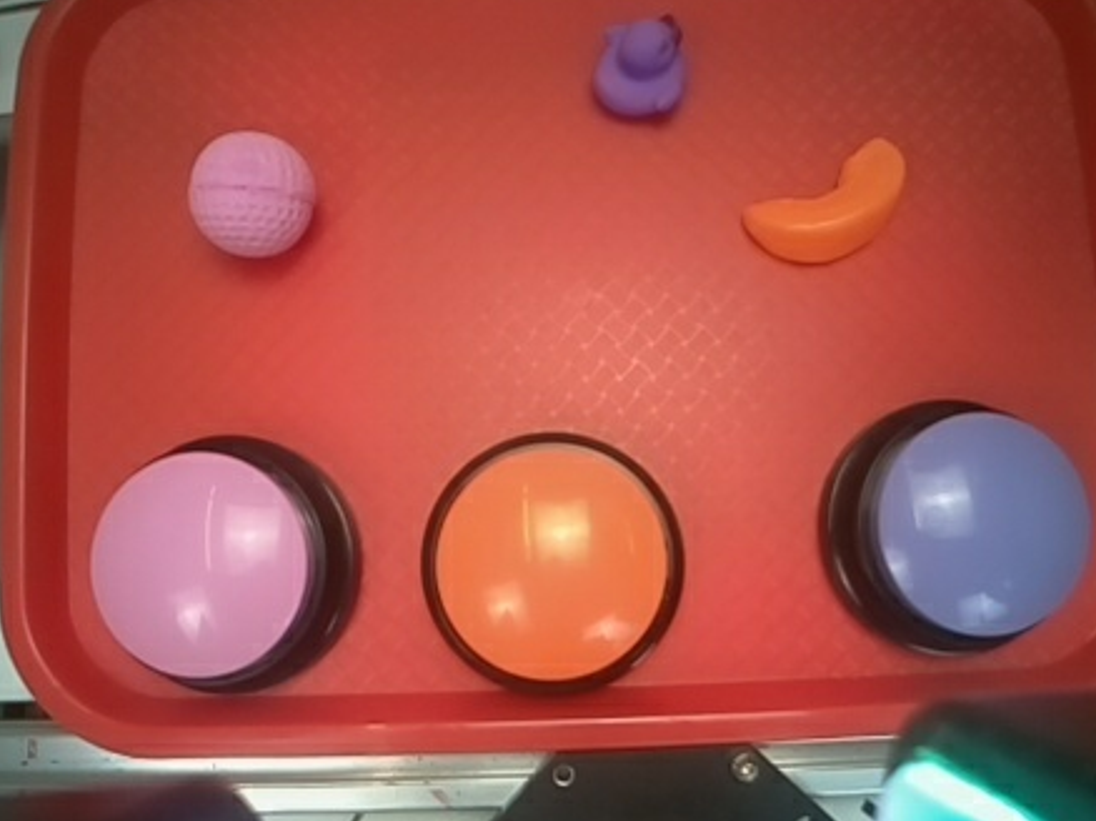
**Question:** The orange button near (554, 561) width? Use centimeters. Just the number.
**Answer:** 8.2

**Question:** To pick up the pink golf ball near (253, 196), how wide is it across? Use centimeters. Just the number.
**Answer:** 4.2

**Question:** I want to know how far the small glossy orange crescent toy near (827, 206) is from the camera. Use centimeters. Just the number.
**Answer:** 29.5

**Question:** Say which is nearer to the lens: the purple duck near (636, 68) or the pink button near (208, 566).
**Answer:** pink button

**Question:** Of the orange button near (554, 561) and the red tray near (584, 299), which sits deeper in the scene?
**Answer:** red tray

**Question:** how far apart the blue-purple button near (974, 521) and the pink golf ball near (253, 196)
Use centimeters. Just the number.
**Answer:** 26.0

